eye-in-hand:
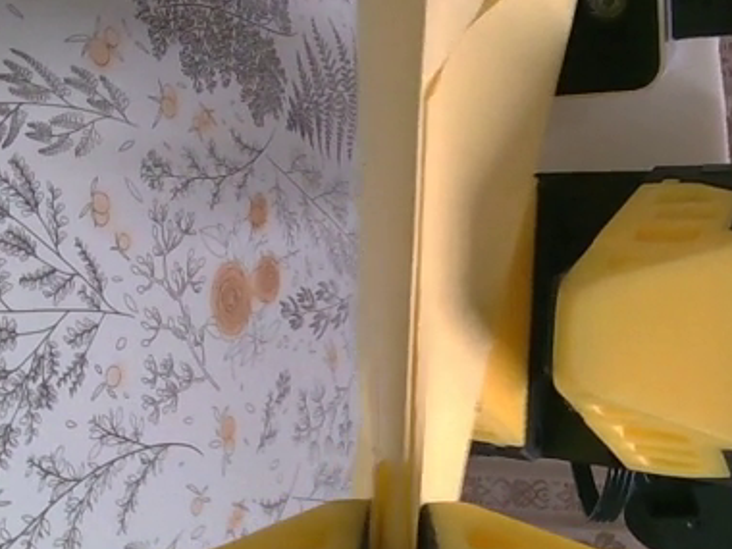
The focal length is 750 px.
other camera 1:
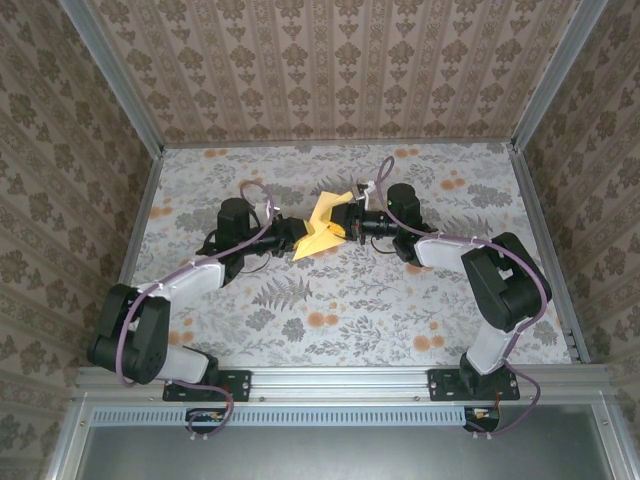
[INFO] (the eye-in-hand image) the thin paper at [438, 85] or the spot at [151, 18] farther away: The spot at [151, 18]
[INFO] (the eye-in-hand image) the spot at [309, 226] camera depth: 0.48 meters
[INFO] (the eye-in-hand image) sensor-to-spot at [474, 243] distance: 0.13 meters
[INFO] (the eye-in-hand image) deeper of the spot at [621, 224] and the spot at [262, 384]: The spot at [262, 384]
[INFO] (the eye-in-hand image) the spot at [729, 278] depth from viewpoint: 0.11 meters
